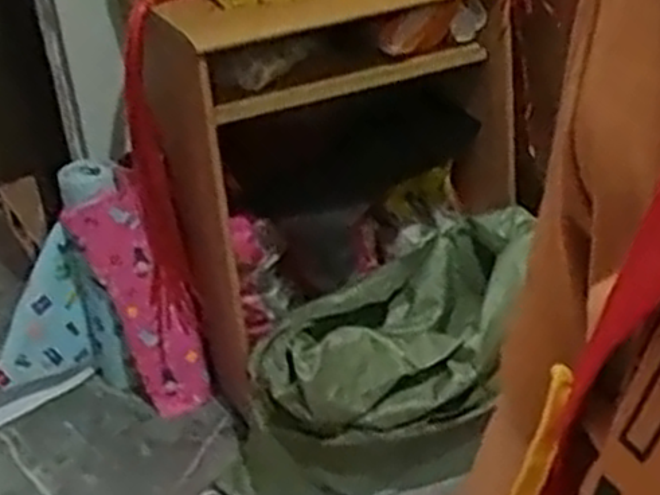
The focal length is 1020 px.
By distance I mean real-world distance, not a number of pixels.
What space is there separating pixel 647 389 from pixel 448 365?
5.088 feet

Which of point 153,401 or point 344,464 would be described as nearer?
point 344,464

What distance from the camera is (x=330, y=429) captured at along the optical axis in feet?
5.56

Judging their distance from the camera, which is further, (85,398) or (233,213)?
(85,398)

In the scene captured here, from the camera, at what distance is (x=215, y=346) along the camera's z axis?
2.22 m

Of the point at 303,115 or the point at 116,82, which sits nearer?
the point at 303,115

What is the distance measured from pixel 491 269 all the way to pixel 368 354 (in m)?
0.28

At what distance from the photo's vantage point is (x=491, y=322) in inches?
68.63

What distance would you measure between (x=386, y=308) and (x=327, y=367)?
26.3 centimetres

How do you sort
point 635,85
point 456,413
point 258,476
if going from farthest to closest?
point 258,476
point 456,413
point 635,85

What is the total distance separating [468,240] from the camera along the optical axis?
75.91 inches

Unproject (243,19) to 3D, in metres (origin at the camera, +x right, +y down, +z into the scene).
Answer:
(-0.146, -0.387, 1.729)

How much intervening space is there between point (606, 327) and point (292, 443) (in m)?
1.62

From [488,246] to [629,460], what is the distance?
1.67 meters

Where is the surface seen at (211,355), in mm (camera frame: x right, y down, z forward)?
(-253, 232, 2231)

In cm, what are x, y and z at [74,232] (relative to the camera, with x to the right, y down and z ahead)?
(-51.2, -3.2, 209.7)

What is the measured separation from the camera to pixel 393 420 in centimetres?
173.1

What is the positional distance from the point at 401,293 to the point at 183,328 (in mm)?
503

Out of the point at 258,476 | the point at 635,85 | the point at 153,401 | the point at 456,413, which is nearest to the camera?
the point at 635,85

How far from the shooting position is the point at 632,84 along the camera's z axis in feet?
0.78

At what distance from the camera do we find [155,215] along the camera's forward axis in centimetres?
206.2

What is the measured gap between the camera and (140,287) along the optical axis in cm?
220.5

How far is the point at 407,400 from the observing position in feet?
5.63
